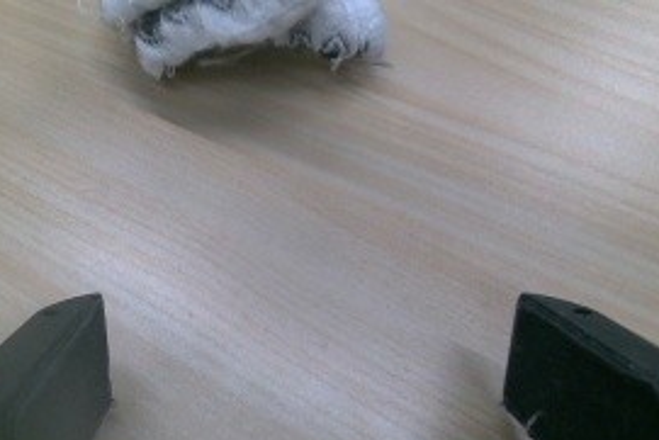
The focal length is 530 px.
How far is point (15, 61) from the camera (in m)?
0.146
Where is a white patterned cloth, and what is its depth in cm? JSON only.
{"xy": [183, 30], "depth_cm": 13.2}
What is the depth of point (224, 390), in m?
0.108
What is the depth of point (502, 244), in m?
0.124
